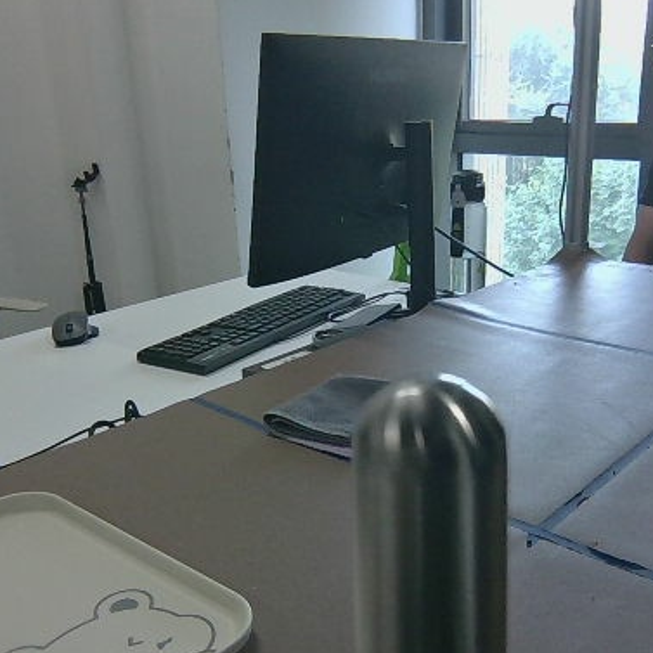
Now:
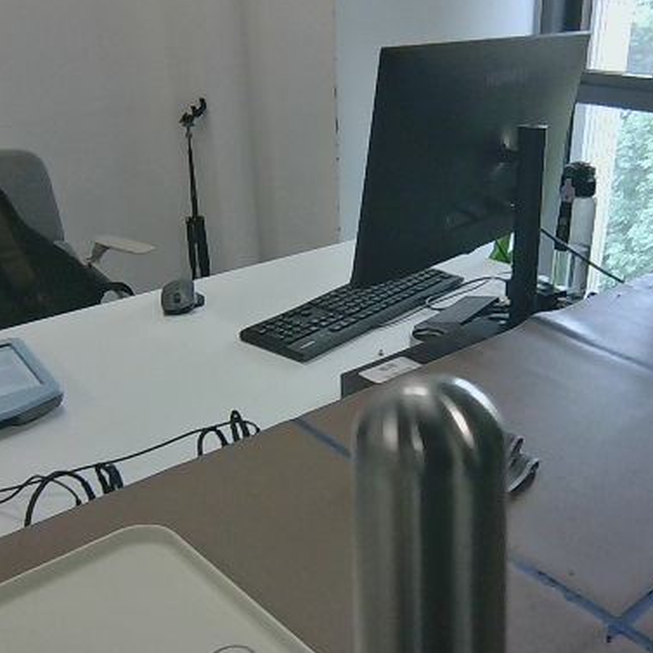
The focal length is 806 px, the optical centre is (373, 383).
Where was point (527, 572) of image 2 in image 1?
hidden
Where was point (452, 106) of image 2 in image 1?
[334, 102]
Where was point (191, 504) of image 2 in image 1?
[78, 476]
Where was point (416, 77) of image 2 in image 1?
[297, 66]
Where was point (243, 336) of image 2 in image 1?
[141, 357]
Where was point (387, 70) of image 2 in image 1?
[267, 54]
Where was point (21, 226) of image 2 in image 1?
out of view
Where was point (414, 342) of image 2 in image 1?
[317, 340]
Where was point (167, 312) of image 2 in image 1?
[58, 343]
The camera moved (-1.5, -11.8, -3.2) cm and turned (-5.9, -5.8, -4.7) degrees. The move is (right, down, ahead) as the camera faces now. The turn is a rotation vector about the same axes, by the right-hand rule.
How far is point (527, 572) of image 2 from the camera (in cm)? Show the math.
In image 1: hidden, so can't triangulate
Depth by eye ≈ 64.1 cm
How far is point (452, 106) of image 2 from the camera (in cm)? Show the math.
In image 1: (334, 102)
Lens distortion: small
Corrected for the turn = (334, 102) rotated by (5.9, 5.8, 4.7) degrees = (443, 6)
Shift in y = 6 - 106 = -100 px
Pixels from centre = 6 - 383 = -377 px
Depth = (focal length · move down - pixels from centre · move ahead) / shift = (806 · (-11.8) - (-377) · (-3.2)) / (-100) = (-9510.8 - 1206.4) / (-100) = -10717.2 / (-100) = 107.2 cm
